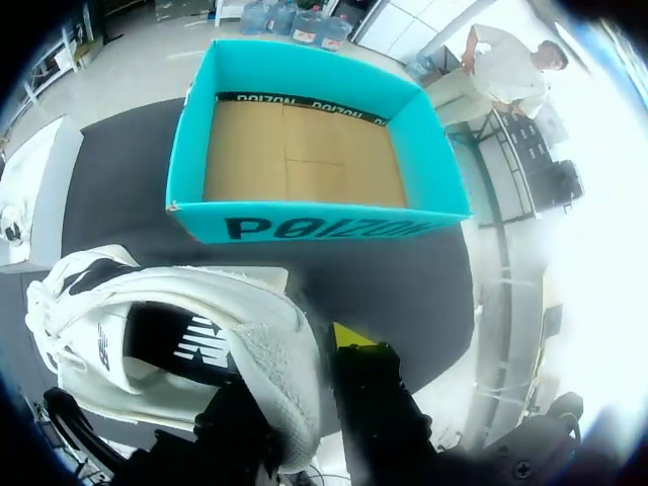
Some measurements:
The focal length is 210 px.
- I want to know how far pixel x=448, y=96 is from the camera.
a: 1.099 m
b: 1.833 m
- a: 1.099 m
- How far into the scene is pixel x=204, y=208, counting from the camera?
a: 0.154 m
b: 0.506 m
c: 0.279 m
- a: 0.154 m
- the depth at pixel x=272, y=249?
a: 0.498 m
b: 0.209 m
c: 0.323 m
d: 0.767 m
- c: 0.323 m
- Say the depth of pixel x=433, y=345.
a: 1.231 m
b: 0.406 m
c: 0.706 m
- b: 0.406 m
